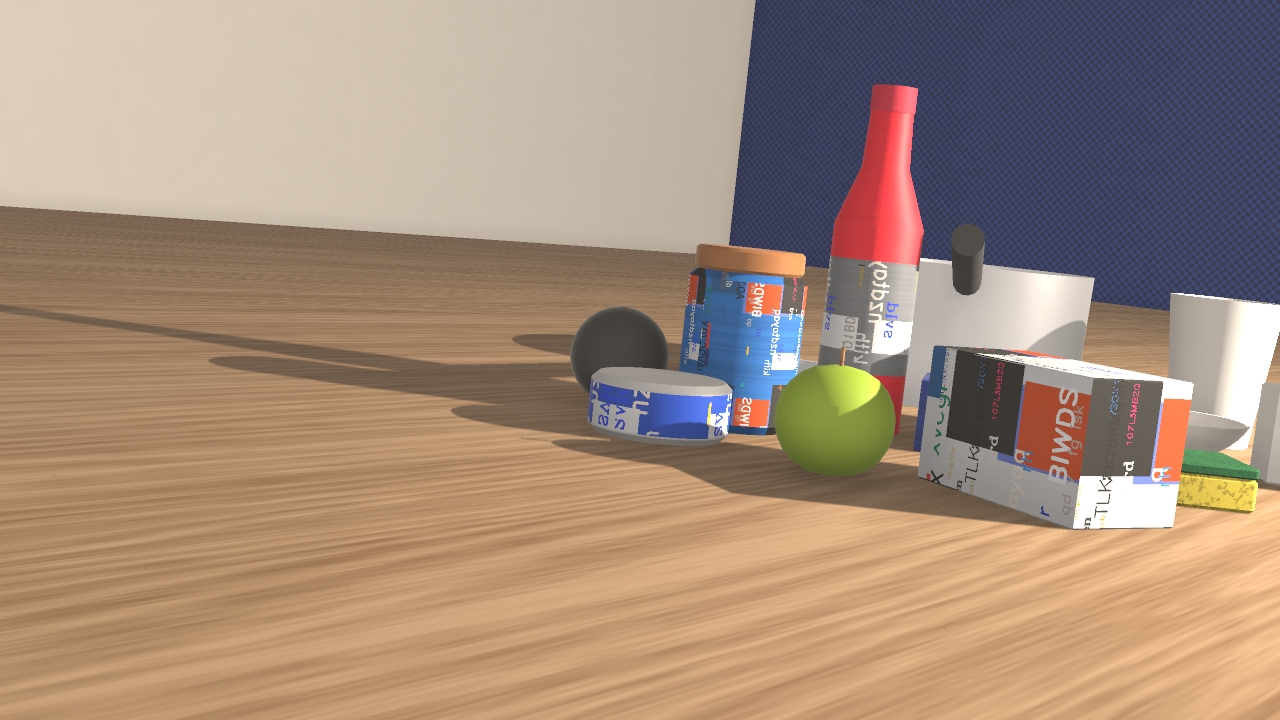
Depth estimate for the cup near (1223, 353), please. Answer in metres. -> 1.063 meters
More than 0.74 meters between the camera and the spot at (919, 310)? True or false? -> True
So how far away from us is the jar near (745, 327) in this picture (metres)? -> 0.886 meters
